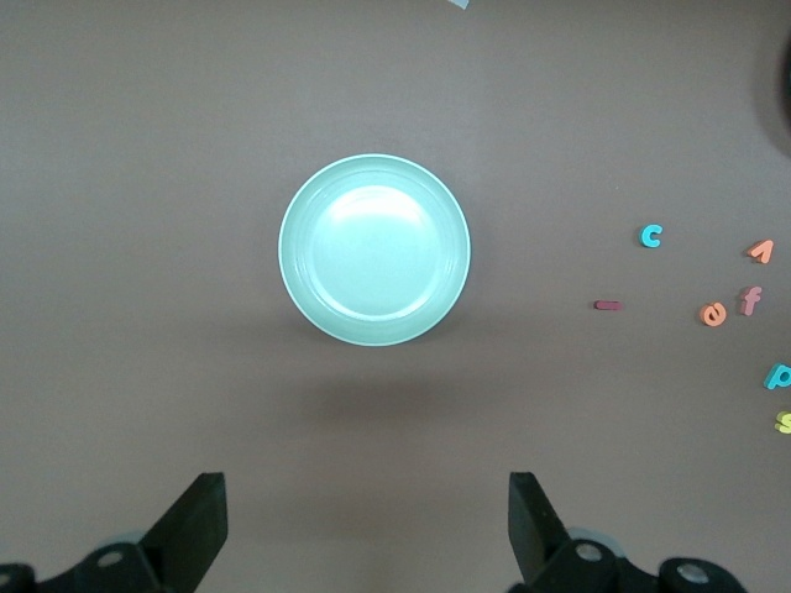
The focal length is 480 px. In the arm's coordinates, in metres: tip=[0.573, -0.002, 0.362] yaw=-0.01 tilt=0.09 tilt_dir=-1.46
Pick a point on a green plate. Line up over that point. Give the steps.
Green plate: at (375, 248)
Going straight down, the gripper lands at: (385, 299)
Gap right in the image ~ -0.010 m
Gap up in the image ~ 0.055 m
Image right, in the arm's axes = (cos(yaw), sin(yaw)) = (cos(-0.01), sin(-0.01)) = (1.000, -0.010)
Image up, in the arm's axes = (-sin(yaw), cos(yaw)) = (0.010, 1.000)
Move = gap right * image right + gap up * image up = -0.010 * (1.000, -0.010) + 0.055 * (0.010, 1.000) = (-0.009, 0.055) m
Goal = tip + move = (0.573, -0.002) + (-0.009, 0.055) = (0.564, 0.053) m
Length of the move = sqrt((-0.009)**2 + 0.055**2) = 0.056 m
Lined up before moving (within 0.02 m)? 0.056 >= 0.02, so no
